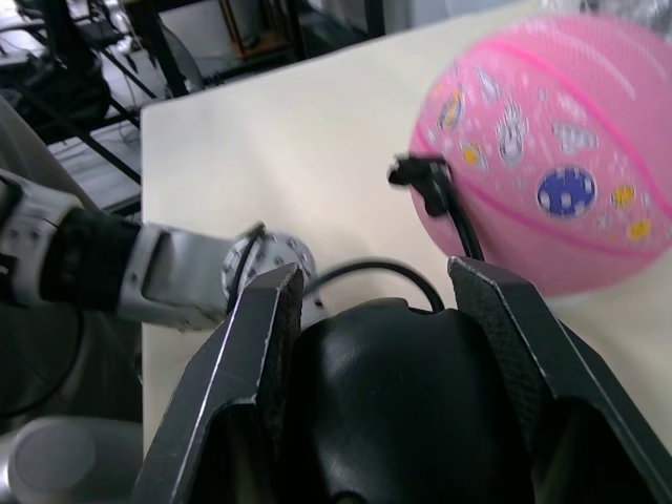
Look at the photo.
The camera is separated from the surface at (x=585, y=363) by 6 cm.
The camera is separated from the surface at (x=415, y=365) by 7 cm.
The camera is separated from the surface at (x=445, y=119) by 23 cm.
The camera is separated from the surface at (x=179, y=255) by 25 cm.
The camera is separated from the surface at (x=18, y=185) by 23 cm.
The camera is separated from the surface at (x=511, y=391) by 7 cm.
